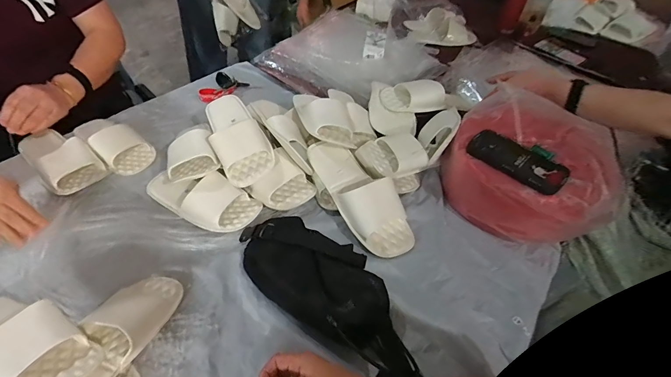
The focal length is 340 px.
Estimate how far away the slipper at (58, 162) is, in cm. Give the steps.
Opposite edges: (41, 132), (85, 187)
Real size parallel to the image plane: about 14.3 cm
Size in the image = sqrt((85 - 41)^2 + (187 - 132)^2) = 70 px
Depth = focal length * real size / size in the image = 340 * 14.3 / 70 = 69.5 cm
